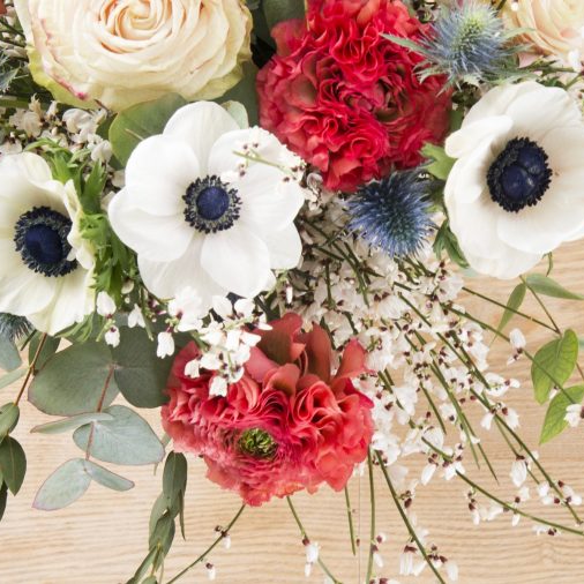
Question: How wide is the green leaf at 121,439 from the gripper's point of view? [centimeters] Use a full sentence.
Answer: The true width of the green leaf at 121,439 is 2.5 centimeters.

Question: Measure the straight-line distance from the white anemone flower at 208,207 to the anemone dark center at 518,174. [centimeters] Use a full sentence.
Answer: The distance separating the white anemone flower at 208,207 and the anemone dark center at 518,174 is roughly 11.9 centimeters.

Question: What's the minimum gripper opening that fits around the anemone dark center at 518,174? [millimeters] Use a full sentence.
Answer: To fit around the anemone dark center at 518,174, the fingers should spread 24 millimeters.

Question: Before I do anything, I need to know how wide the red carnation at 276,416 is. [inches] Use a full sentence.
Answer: The width of the red carnation at 276,416 is 3.3 inches.

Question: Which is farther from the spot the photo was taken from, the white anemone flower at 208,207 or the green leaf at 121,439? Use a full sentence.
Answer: Of the white anemone flower at 208,207 and the green leaf at 121,439, the one farther from the camera is the green leaf.

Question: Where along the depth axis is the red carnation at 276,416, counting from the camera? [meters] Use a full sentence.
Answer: Seen from the camera, the red carnation at 276,416 lies at a depth of 0.520 meters.

